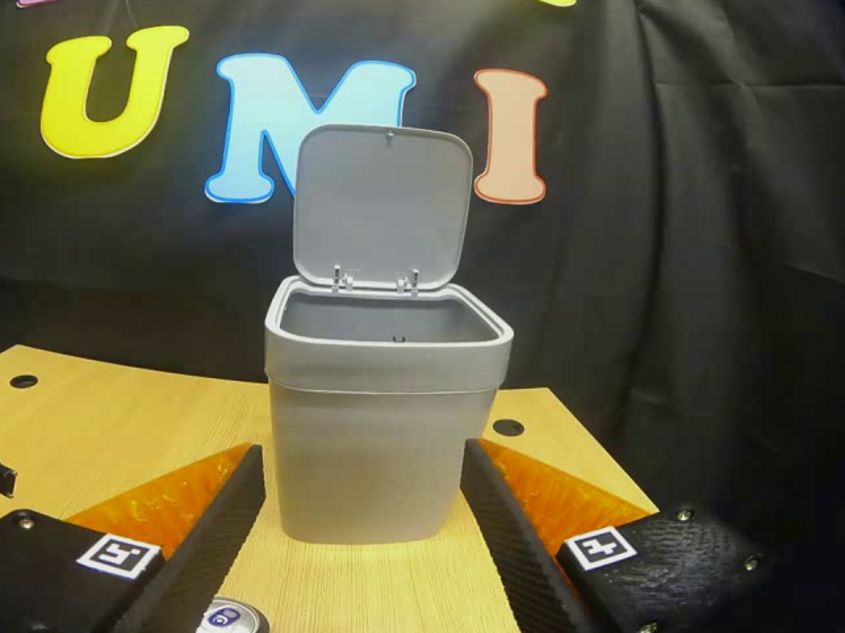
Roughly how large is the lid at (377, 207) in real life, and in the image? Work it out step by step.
Physical size ≈ 19.1 cm
Edges: (294, 201), (467, 215)
Size in the image = √((467 - 294)² + (215 - 201)²) = 174 px
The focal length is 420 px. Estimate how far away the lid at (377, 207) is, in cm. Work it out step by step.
Distance = focal length × physical size / size in the image = 420 × 19.1 / 174 = 46.1 cm
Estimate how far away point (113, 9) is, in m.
0.533
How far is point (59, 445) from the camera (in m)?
0.407
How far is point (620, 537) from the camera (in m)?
0.063
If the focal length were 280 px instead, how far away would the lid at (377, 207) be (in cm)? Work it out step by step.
Distance = focal length × physical size / size in the image = 280 × 19.1 / 174 = 30.7 cm
